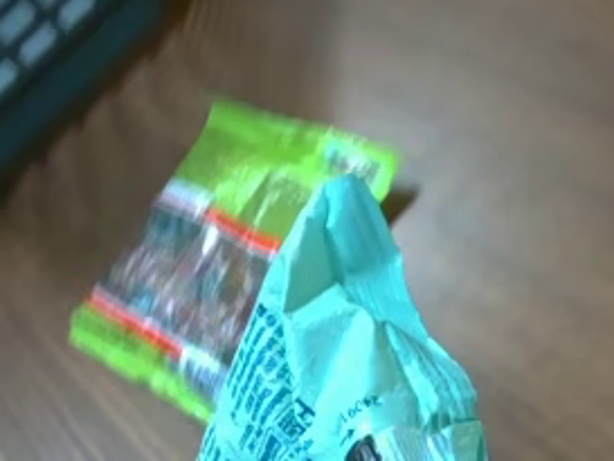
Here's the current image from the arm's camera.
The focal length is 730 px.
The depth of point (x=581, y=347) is 33.8 centimetres.
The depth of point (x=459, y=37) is 46.3 centimetres.
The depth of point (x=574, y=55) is 42.2 centimetres.
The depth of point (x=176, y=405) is 41.3 centimetres.
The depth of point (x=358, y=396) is 9.6 centimetres.
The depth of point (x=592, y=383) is 32.8 centimetres.
